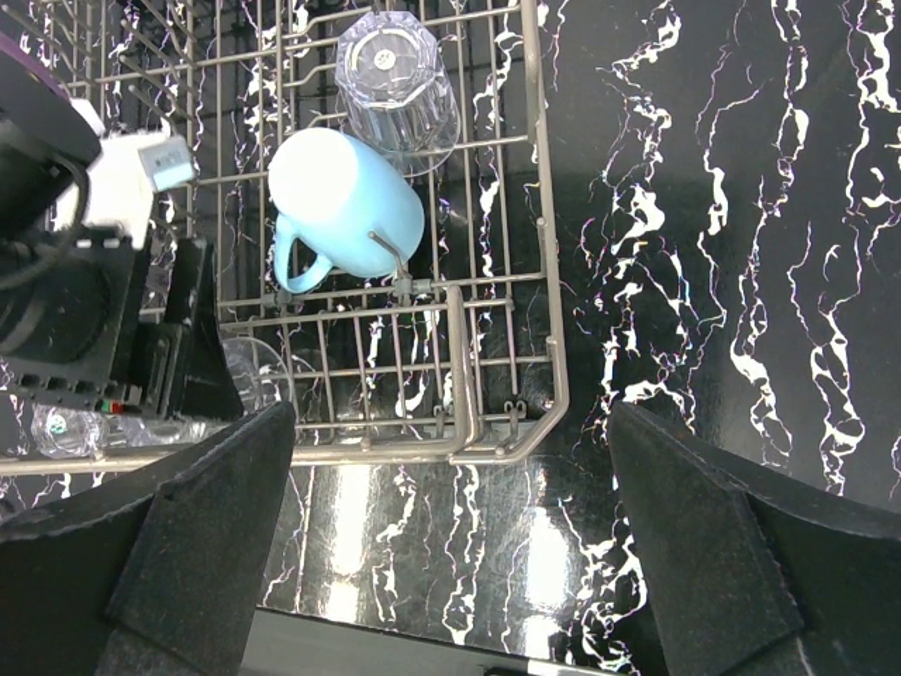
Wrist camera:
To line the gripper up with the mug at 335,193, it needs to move 2.7 in left.
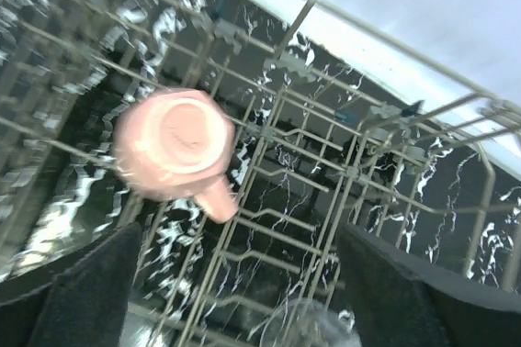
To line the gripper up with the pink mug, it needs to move 1.6 in left.
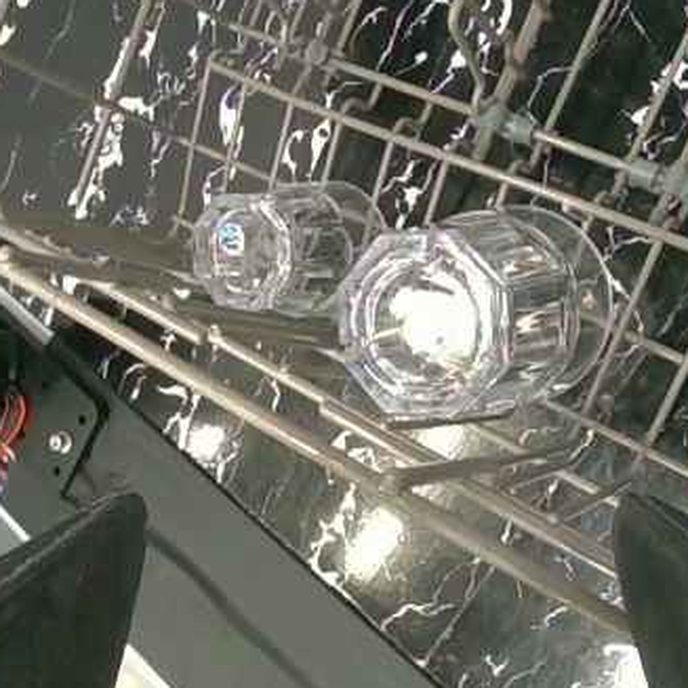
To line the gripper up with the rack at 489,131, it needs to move 1.9 in right.
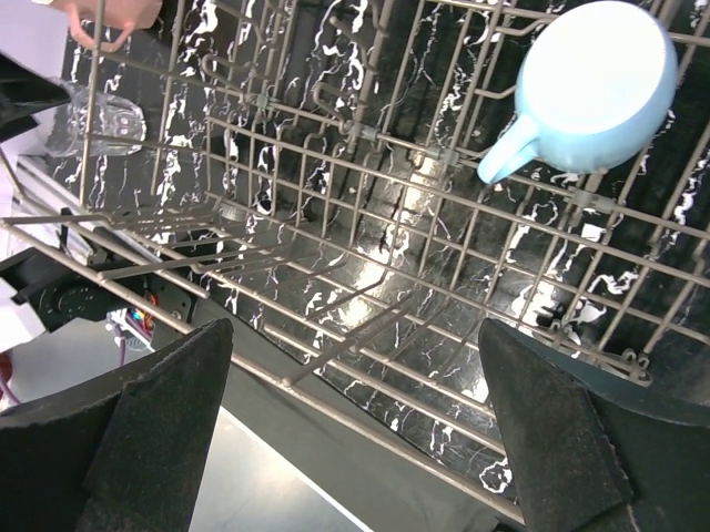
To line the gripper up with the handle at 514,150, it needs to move 3.4 in right.
